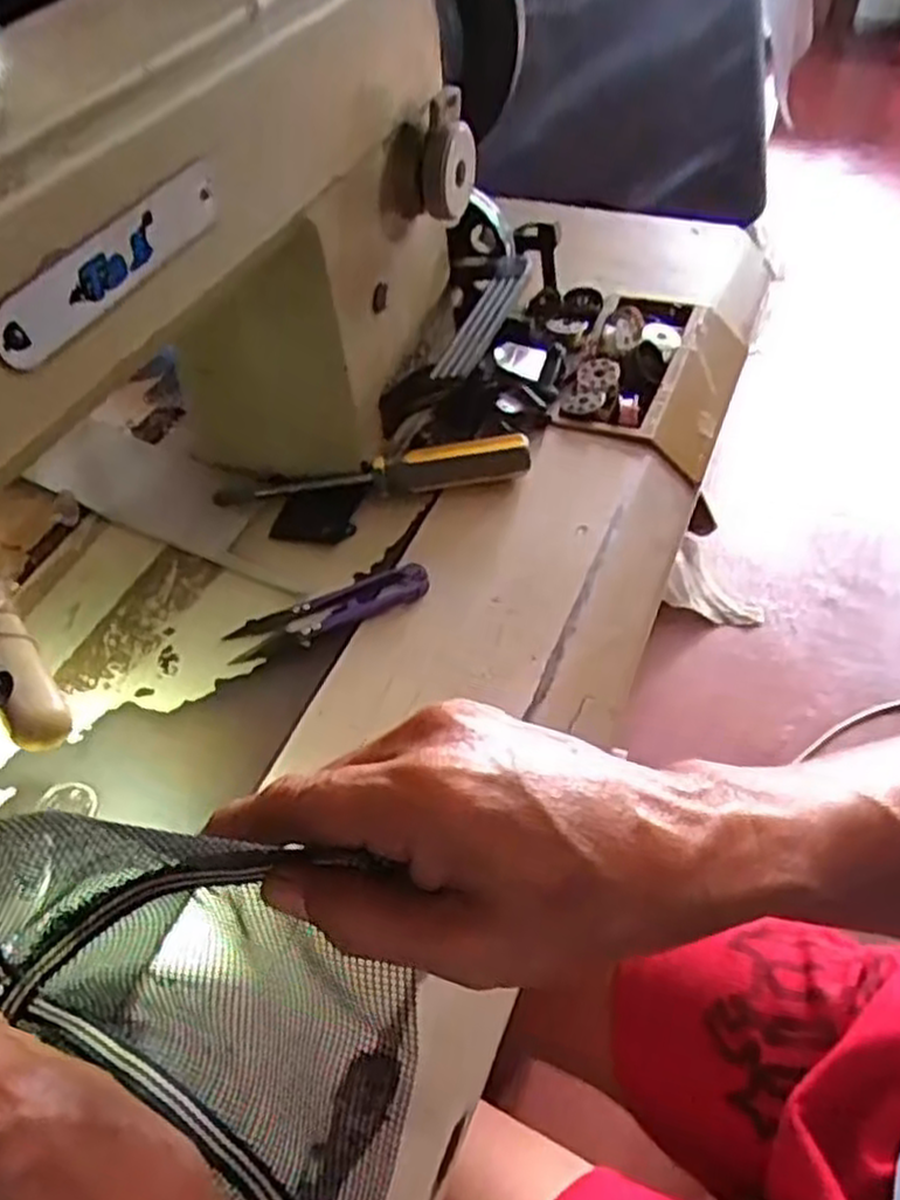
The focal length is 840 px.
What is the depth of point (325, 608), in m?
0.401
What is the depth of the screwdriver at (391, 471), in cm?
45.1
